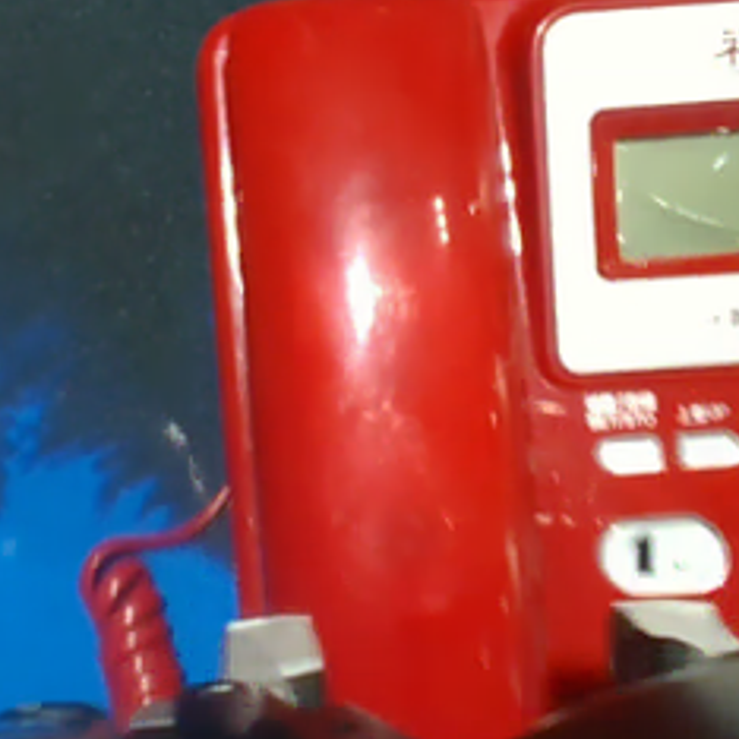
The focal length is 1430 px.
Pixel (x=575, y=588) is 1.7 inches above the table.
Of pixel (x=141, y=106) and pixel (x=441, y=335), pixel (x=141, y=106) is lower.
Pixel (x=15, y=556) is 0.0 inches above the table.
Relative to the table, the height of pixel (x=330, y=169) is 2.3 inches.
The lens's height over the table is 12.4 inches.
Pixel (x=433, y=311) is 2.2 inches above the table.
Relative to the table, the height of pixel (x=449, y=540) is 2.3 inches.
